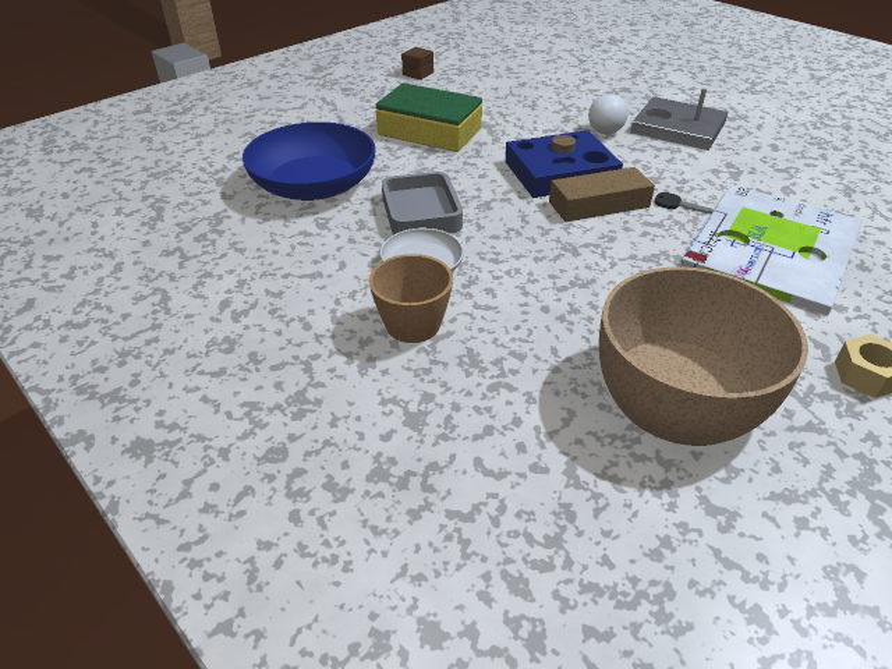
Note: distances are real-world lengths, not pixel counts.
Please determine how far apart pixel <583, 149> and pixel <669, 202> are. approximately 0.104 metres
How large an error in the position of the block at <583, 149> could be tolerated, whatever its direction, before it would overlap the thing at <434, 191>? approximately 0.076 metres
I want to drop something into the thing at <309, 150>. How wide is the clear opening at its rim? approximately 0.123 metres
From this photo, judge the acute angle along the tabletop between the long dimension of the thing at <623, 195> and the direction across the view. approximately 17°
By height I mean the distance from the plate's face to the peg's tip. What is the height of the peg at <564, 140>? approximately 0.008 metres
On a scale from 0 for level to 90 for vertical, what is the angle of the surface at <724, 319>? approximately 78°
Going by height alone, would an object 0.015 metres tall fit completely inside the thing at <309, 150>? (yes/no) yes
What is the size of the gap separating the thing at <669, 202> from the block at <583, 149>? approximately 0.041 metres
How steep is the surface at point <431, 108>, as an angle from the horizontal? approximately 1°
